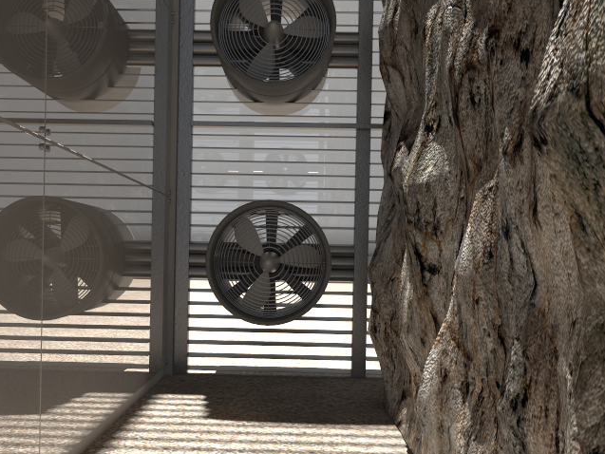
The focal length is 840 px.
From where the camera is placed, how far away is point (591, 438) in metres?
3.01

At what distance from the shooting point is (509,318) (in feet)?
14.9

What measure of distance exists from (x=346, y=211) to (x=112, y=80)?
495cm

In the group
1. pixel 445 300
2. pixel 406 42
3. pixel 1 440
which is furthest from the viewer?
pixel 406 42

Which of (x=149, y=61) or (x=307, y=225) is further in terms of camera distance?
(x=307, y=225)

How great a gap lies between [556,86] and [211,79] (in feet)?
31.7

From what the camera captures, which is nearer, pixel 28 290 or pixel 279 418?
pixel 28 290

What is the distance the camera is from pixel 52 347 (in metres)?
6.12

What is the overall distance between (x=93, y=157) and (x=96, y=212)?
0.50 m

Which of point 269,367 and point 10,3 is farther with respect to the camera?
point 269,367

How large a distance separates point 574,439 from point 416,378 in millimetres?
4634

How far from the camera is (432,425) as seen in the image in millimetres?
5590

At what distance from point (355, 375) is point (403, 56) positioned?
16.9 ft

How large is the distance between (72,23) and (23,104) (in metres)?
1.44

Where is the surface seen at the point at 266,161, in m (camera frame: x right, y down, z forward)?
(-0.52, -0.92, 12.02)

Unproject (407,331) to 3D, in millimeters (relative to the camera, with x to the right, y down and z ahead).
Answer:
(920, 912, 7379)

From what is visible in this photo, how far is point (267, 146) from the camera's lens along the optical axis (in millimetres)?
12224

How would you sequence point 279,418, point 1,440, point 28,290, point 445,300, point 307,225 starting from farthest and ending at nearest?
point 307,225 → point 279,418 → point 445,300 → point 28,290 → point 1,440

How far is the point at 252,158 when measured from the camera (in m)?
12.2

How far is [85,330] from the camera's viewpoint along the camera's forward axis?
7.09 m

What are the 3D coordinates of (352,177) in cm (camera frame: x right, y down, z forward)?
(71, -70, 1201)

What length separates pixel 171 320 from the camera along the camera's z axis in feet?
39.0

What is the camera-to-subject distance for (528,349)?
4.07m
